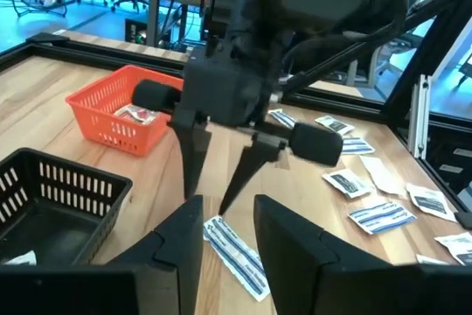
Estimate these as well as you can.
Q: Give the horizontal offset in the image from the fingertips to the white strip packet located at (239,256). Reply in plain English.
A: 1 inch right, approximately.
Q: Give the horizontal offset in the image from the fingertips to the orange basket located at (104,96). Reply in plain English.
A: 6 inches left, approximately.
Q: Give the horizontal offset in the image from the fingertips to the small white packet located at (341,178). Reply in plain English.
A: 7 inches right, approximately.
Q: How far away along the pointing direction is the white strip packet located at (239,256) from the gripper fingertips? Reply in plain English.
A: Around 5 inches to go.
Q: find the forward offset of the orange basket from the fingertips along the gripper's pointing direction
Reply in plain English.
A: I'd say 12 inches.
